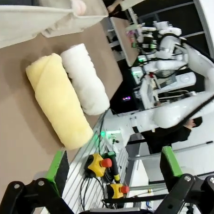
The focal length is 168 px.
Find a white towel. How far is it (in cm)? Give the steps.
Location: (85, 80)
Edges: (71, 47), (100, 114)
Size in the image = √((100 - 71)² + (114 - 47)²) = 73 px
Real size ≈ 21.2 cm
Distance = focal length × real size / size in the image = 168 × 21.2 / 73 = 48.8 cm
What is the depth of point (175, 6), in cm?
363.6
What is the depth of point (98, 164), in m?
0.68
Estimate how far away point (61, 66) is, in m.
0.35
